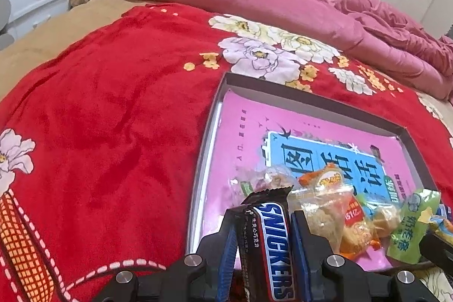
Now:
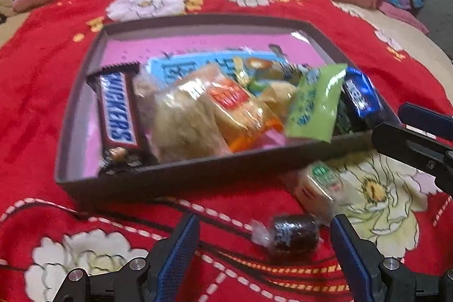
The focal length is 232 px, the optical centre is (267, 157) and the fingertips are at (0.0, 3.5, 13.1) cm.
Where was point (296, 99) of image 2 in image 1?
[397, 222]
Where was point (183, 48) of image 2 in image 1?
[300, 128]
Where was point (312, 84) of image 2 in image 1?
[413, 211]
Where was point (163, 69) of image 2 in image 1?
[283, 150]
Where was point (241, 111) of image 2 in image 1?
[356, 228]
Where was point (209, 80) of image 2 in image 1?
[333, 188]
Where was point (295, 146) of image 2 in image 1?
[393, 270]
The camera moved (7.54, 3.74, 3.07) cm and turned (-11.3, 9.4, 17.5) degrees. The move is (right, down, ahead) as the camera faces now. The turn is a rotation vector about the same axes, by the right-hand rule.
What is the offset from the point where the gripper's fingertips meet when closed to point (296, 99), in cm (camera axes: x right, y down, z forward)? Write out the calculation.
In image 1: (397, 222)
Lens distortion: too large to triangulate
Estimated depth ≈ 19.2 cm
Right of the camera = (x - centre x) × depth / focal length = (296 - 267) × 19.2 / 232 = 2.4 cm
Down from the camera = (y - centre y) × depth / focal length = (99 - 157) × 19.2 / 232 = -4.8 cm
Offset = (right, down, depth) - fingertips = (2.4, -4.8, 19.2) - (0.0, 3.5, 13.1) = (2.4, -8.3, 6.1) cm
Between the fingers? no
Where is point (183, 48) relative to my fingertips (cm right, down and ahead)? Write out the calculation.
In image 1: (300, 128)
Lens distortion: too large to triangulate
Estimated depth ≈ 24.6 cm
Right of the camera ≈ -10.2 cm
Down from the camera ≈ -13.2 cm
Offset = (right, down, depth) - fingertips = (-10.2, -13.2, 24.6) - (0.0, 3.5, 13.1) = (-10.2, -16.7, 11.5) cm
Between the fingers? no
